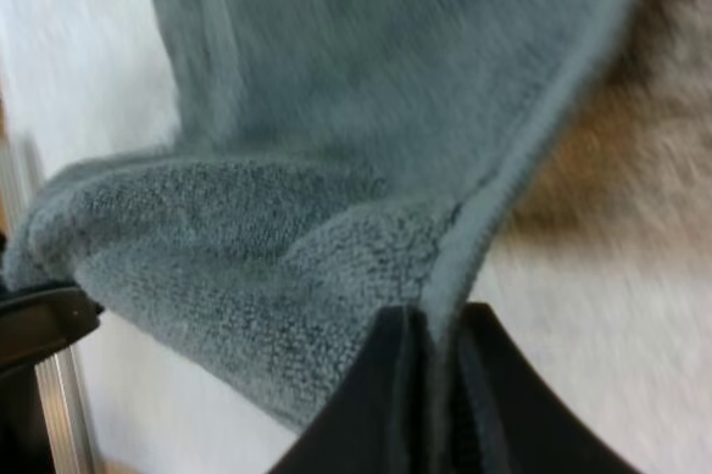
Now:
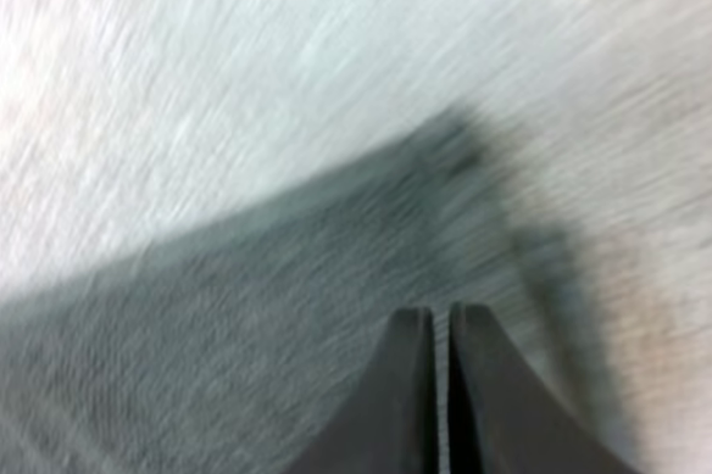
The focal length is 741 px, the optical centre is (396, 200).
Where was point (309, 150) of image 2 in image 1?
out of view
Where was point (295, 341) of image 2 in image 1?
out of view
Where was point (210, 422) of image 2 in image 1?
out of view
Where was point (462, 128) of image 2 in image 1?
out of view
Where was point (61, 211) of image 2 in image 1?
out of view
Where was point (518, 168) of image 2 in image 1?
out of view
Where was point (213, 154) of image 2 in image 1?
out of view
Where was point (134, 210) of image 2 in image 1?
out of view
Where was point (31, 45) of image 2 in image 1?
out of view
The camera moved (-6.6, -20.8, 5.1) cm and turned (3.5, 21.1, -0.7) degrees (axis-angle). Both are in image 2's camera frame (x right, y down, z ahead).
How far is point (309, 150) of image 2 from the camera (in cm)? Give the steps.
In image 1: out of view, so can't triangulate
Estimated depth ~ 16.3 cm
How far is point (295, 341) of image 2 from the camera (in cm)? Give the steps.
In image 1: out of view, so can't triangulate
Estimated depth ~ 17.1 cm
